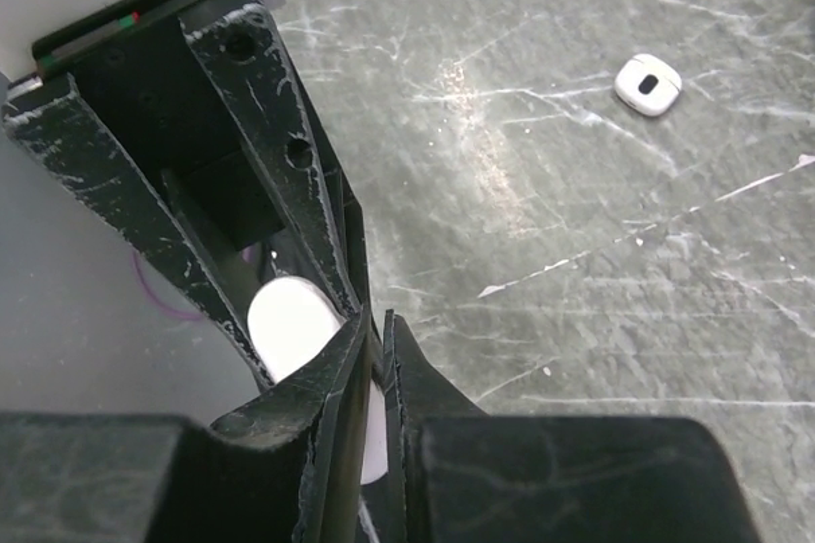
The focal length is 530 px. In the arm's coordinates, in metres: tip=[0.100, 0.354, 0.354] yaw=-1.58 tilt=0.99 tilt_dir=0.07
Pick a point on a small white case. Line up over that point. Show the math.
Small white case: at (648, 86)
Spot straight below the gripper: (438, 319)
Gap right in the image ≈ 0.187 m
Gap up in the image ≈ 0.204 m
Image right, in the arm's axes = (cos(yaw), sin(yaw)) = (cos(-1.58), sin(-1.58)) = (-0.009, -1.000)
Image up, in the arm's axes = (-sin(yaw), cos(yaw)) = (1.000, -0.009)
Move = gap right * image right + gap up * image up = 0.187 * (-0.009, -1.000) + 0.204 * (1.000, -0.009) = (0.202, -0.189) m
Target = tip + move = (0.100, 0.354) + (0.202, -0.189) = (0.302, 0.165) m
Length of the move = sqrt(0.202^2 + (-0.189)^2) = 0.277 m
Lined up to begin with (within 0.02 m)? 0.277 >= 0.02, so no
